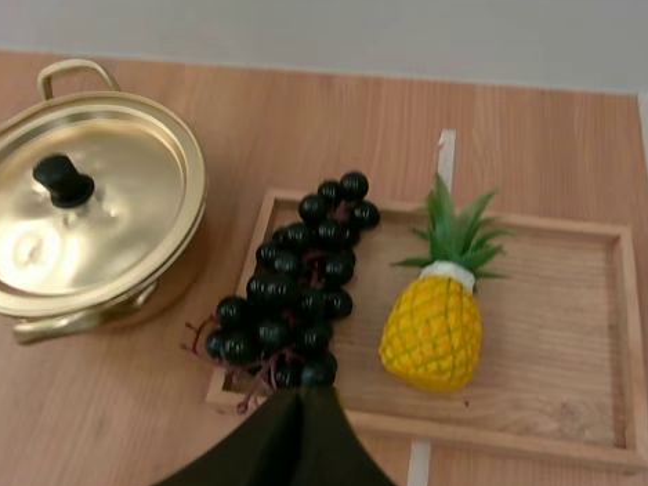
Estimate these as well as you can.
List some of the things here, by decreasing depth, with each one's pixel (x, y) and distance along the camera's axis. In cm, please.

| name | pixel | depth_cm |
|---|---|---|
| black grape bunch | [279, 334] | 30.5 |
| yellow toy pineapple | [431, 338] | 29.3 |

